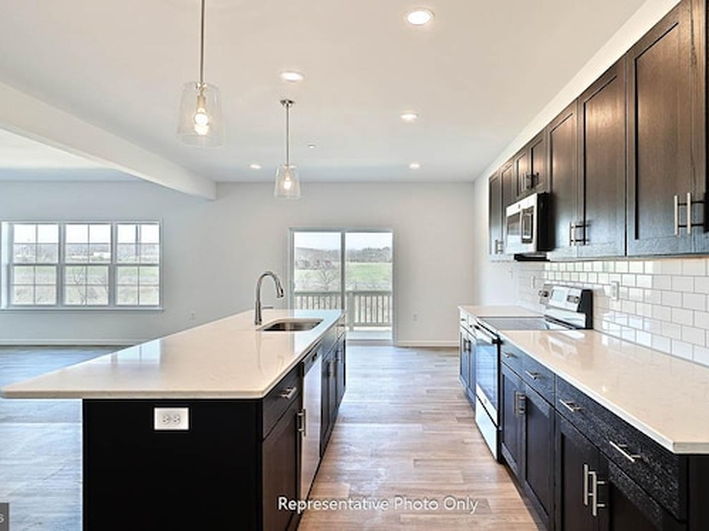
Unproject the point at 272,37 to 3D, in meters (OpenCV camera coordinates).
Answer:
(-0.46, -1.27, 2.64)

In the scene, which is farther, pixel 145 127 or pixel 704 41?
pixel 145 127

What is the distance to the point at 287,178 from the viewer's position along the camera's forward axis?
3886mm

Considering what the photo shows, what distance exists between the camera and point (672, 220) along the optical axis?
156 cm

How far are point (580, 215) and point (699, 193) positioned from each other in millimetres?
1005

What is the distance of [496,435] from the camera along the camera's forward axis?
3025 millimetres

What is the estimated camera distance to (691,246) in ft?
4.83

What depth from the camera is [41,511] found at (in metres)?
2.60

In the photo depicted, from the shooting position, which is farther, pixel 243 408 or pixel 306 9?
pixel 306 9

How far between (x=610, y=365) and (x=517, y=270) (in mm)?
3102

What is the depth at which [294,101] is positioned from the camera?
145 inches

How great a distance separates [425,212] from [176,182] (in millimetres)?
3647

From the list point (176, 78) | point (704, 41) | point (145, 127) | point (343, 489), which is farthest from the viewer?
point (145, 127)

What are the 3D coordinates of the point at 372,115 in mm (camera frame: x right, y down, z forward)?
(164, -1289, 4032)

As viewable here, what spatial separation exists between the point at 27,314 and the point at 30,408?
4.16m

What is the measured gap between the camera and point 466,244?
735cm

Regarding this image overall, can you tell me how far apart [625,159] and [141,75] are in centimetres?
302

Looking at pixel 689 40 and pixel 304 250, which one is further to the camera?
pixel 304 250

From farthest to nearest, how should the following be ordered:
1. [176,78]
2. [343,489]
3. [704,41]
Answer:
[176,78] → [343,489] → [704,41]

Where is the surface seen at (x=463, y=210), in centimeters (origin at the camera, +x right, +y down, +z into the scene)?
(174, -86, 734)

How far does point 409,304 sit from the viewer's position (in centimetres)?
744

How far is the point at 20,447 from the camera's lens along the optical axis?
3.49 metres

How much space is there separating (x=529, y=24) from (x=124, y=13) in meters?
2.09
